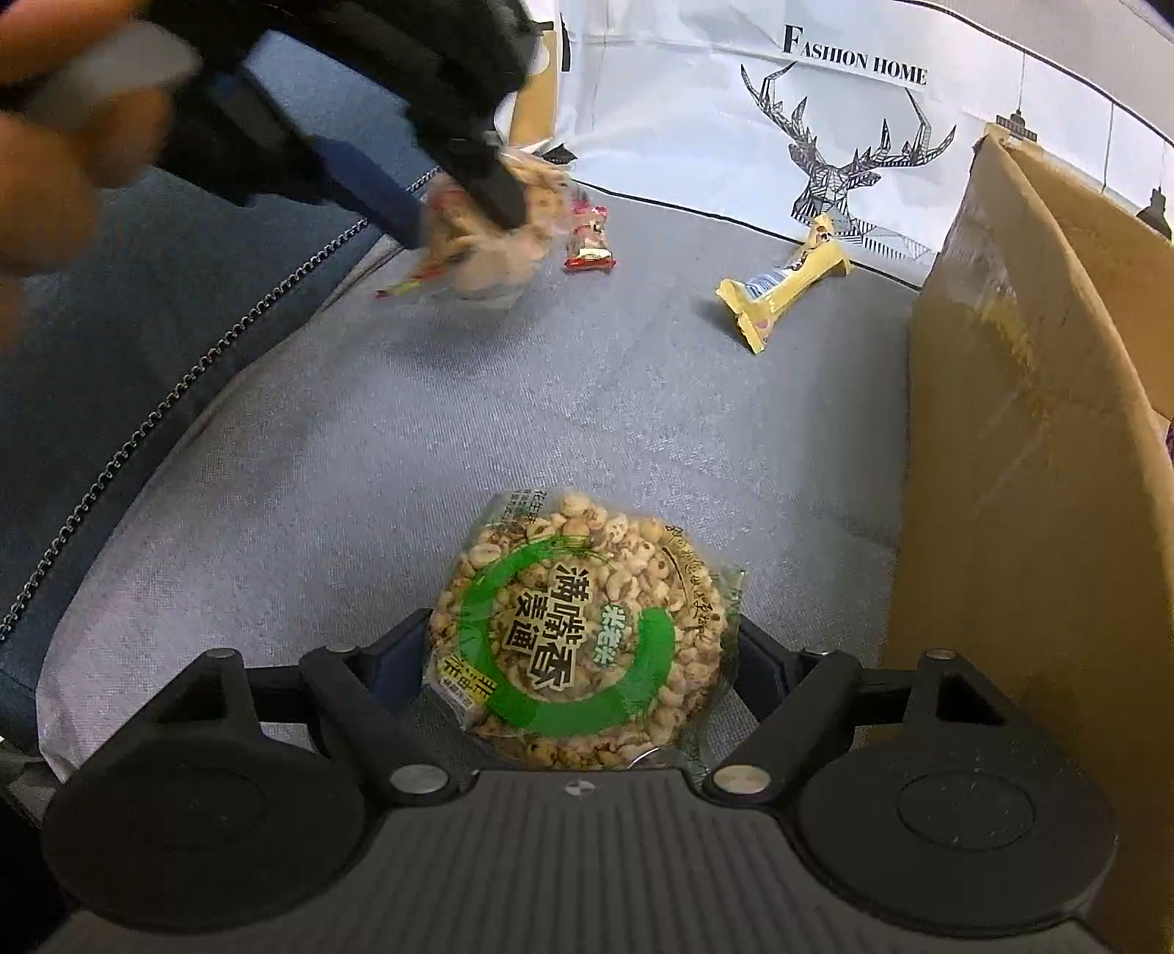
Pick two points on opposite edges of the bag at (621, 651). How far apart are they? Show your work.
Physical size ≈ 6.6 cm
Edges: (443, 592), (728, 686)
Size in the image = √((728 − 443)² + (686 − 592)²) = 300 px
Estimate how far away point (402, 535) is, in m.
0.20
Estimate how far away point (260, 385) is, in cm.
23.9
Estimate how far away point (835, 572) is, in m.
0.19
